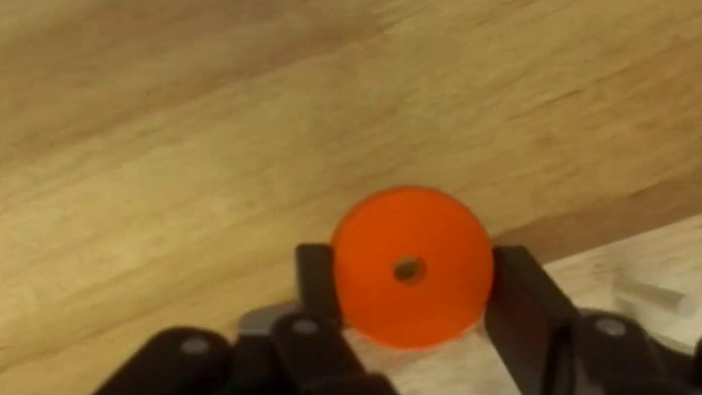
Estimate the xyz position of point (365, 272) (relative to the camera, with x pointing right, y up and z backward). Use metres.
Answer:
(0.003, -0.017, -0.164)

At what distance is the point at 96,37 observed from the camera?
18.6cm

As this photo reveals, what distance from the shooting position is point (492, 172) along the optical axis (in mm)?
213

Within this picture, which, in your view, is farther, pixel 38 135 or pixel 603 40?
pixel 603 40

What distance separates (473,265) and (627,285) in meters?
0.07

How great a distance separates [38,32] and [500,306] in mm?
131

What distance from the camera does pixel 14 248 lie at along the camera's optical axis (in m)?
0.18

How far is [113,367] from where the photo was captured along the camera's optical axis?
191 mm

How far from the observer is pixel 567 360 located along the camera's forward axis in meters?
0.13

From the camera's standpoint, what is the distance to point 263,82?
19.6 centimetres

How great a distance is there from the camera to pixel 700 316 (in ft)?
0.72

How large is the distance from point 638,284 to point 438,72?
80 mm

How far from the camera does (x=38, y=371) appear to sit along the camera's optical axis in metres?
0.19

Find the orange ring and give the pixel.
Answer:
(414,310)

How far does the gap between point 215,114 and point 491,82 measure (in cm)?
7.8

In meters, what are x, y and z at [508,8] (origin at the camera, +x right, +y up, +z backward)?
(0.043, 0.053, -0.212)

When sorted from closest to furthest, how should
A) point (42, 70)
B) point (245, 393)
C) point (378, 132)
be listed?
point (245, 393) < point (42, 70) < point (378, 132)

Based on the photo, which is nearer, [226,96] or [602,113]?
[226,96]
